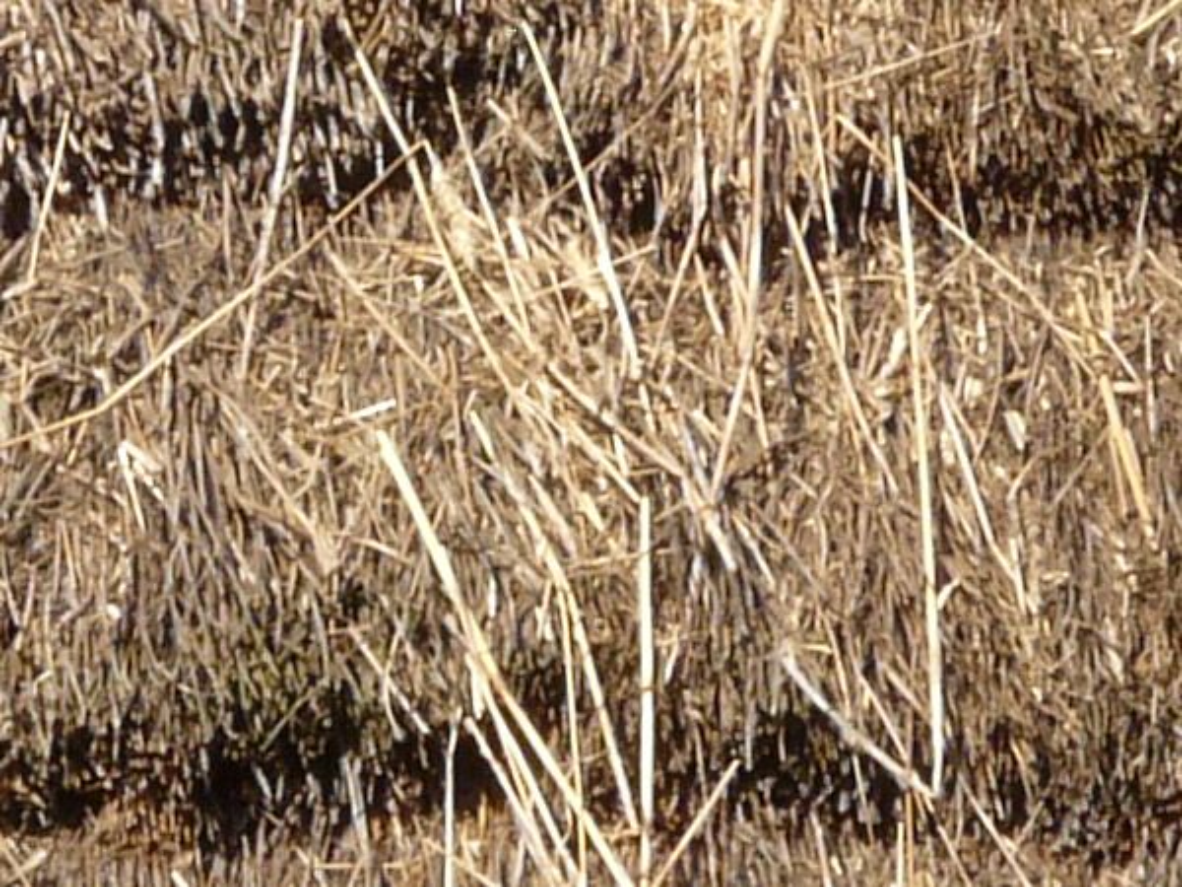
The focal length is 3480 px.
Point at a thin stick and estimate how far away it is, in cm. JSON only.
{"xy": [920, 474], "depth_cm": 132.8}
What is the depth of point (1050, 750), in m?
1.33
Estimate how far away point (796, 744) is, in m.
1.33
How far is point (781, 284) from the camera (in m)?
1.35
